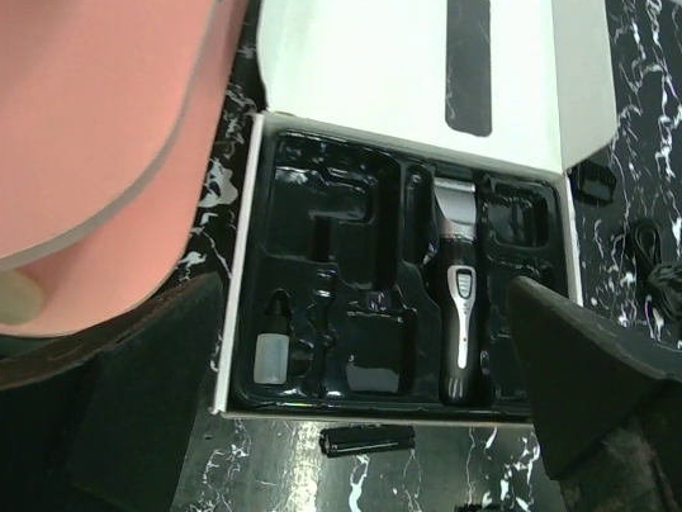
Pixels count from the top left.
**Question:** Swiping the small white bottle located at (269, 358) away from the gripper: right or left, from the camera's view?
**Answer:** Left

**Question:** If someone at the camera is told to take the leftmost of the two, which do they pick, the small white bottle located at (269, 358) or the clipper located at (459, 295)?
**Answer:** The small white bottle

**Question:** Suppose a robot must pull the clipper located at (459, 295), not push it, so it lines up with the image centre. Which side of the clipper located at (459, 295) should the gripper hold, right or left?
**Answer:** Left

